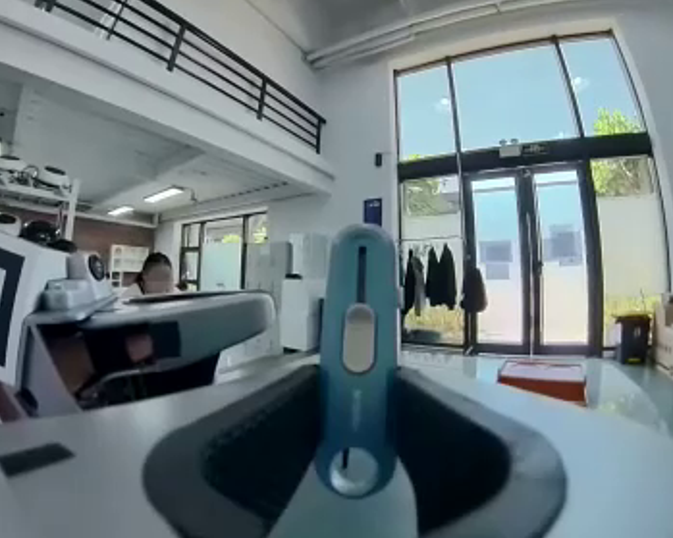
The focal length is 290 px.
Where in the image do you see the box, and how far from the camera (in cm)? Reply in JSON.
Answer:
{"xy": [546, 378], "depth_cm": 59.7}

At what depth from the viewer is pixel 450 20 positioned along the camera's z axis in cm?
297.3

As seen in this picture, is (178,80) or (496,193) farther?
(496,193)

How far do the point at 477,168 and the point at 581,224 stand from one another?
1.512 m

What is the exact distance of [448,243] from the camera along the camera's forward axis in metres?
3.629

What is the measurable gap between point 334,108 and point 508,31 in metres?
2.898

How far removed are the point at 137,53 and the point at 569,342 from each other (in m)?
5.611

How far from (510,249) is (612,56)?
3.139m

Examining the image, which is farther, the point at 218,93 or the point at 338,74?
the point at 338,74

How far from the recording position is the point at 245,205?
526.0 cm

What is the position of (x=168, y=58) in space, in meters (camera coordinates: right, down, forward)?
(-1.720, -2.000, 2.250)

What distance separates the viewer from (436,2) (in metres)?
3.084

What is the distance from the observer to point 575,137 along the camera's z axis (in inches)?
106.02

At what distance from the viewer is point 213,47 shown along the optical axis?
262.6cm

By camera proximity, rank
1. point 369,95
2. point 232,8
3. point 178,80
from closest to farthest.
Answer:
point 178,80, point 232,8, point 369,95

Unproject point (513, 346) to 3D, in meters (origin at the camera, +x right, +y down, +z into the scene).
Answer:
(2.207, 1.033, 3.273)

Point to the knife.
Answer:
(355, 326)

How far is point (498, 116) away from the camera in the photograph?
10.678 feet

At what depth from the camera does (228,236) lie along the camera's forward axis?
585.0 cm
